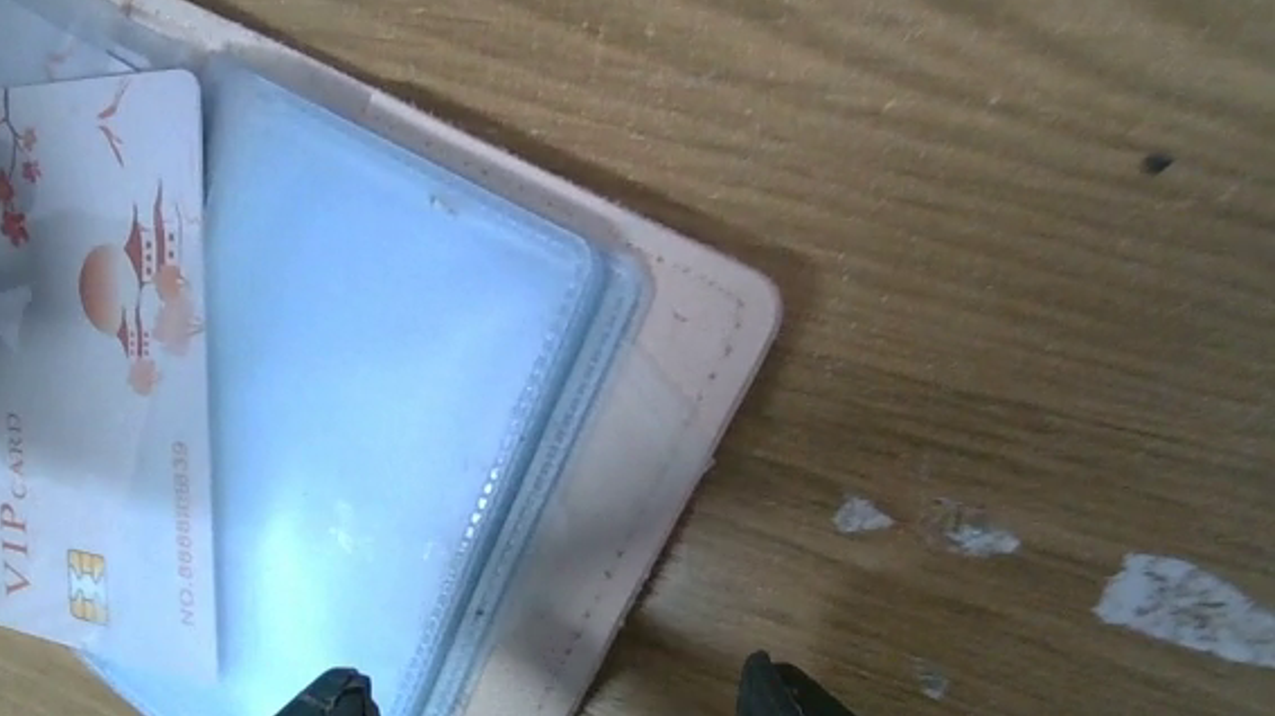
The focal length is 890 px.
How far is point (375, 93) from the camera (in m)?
0.11
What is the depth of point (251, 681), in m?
0.13
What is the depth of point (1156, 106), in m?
0.08
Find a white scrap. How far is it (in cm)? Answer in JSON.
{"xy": [1167, 600], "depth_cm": 8.7}
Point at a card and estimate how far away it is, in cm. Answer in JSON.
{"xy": [75, 201], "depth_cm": 12.7}
